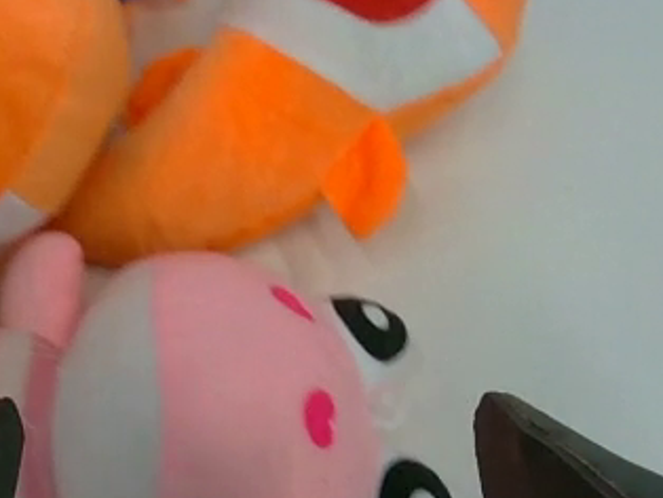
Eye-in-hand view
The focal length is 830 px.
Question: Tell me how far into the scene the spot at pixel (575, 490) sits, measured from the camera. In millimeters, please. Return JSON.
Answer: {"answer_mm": 105}

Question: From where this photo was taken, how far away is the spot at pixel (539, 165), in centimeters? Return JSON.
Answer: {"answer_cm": 36.4}

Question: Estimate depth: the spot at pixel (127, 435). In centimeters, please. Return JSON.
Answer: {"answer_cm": 19.4}

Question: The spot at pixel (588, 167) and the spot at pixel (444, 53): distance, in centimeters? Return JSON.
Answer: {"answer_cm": 10.3}

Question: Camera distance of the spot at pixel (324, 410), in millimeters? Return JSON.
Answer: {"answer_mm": 213}

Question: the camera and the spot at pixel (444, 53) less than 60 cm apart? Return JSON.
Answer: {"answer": true}

